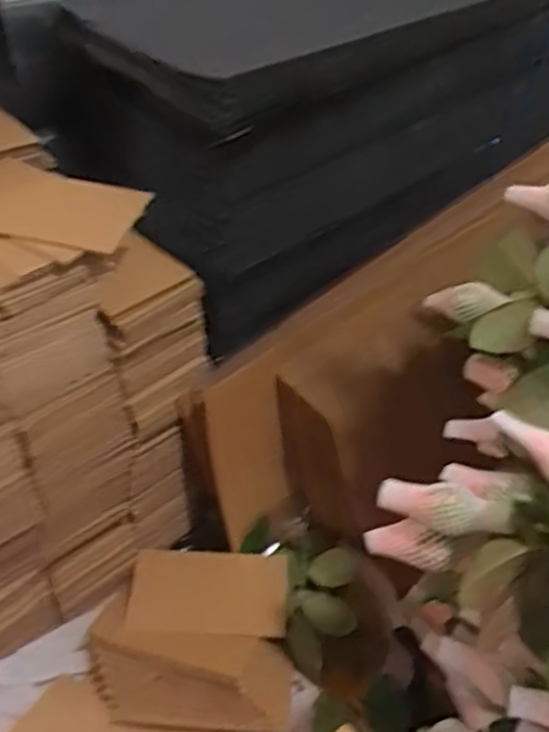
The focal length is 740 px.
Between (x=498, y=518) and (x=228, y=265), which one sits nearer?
(x=498, y=518)

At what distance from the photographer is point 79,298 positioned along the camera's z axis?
0.529 meters

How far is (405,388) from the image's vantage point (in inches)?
25.58

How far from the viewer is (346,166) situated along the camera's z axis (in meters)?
0.652

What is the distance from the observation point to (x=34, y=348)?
524 millimetres

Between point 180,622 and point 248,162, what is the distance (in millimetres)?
395

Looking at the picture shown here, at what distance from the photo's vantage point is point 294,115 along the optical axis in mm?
539

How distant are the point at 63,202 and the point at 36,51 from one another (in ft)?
0.553

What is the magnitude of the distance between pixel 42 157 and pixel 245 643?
445 millimetres

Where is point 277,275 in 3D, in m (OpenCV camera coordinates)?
(0.003, -0.082, 0.662)

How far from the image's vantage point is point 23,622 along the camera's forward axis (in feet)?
2.175

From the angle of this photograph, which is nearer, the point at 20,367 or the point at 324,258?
the point at 20,367

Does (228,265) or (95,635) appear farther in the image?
(95,635)

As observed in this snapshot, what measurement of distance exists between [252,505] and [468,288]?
11.87 inches

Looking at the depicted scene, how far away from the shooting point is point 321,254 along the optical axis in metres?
0.692

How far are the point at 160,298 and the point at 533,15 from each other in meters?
0.480

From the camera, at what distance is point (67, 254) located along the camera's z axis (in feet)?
1.656

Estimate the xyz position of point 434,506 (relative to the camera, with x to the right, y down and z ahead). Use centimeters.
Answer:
(10.0, 8.6, 46.6)

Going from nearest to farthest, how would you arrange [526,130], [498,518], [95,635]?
[498,518], [95,635], [526,130]

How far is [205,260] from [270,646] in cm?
33.5

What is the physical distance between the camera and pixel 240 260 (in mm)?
612

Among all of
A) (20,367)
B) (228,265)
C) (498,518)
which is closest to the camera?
(498,518)

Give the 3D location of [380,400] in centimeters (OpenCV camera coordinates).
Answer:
(9.3, 2.9, 65.3)
